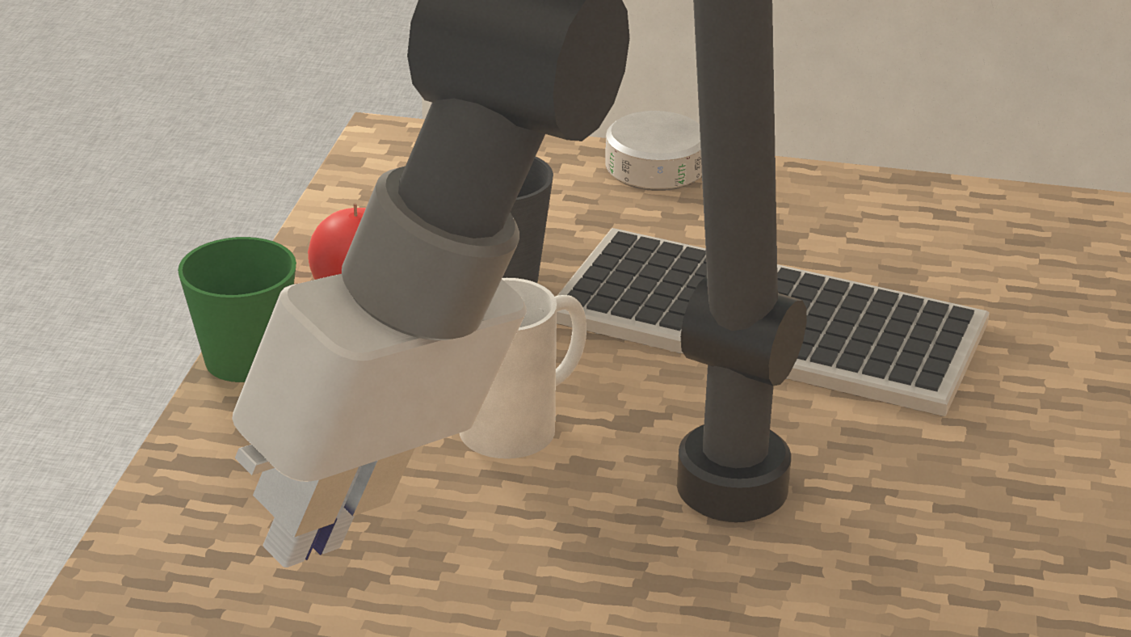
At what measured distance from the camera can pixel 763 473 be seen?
1.275m

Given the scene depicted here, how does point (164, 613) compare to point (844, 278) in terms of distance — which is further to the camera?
point (844, 278)

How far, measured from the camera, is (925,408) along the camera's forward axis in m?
1.391

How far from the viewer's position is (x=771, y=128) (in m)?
1.133

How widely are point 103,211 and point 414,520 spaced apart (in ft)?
6.453

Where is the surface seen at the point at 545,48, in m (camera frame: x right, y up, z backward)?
(-0.007, 0.093, -0.689)

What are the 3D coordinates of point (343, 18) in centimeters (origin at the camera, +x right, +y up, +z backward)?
(-41.5, 56.1, -375.3)

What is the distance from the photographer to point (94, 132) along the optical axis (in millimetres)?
3353

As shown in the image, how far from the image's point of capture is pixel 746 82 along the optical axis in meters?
1.097

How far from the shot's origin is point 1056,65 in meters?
1.898

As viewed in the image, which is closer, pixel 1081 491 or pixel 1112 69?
pixel 1081 491

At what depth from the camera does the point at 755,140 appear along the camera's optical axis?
1125mm

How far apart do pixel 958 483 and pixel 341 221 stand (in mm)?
485

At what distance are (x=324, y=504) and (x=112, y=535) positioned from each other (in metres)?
0.504

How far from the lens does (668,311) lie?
147.2cm

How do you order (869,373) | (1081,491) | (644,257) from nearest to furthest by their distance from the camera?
(1081,491)
(869,373)
(644,257)

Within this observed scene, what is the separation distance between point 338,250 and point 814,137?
67.9 centimetres
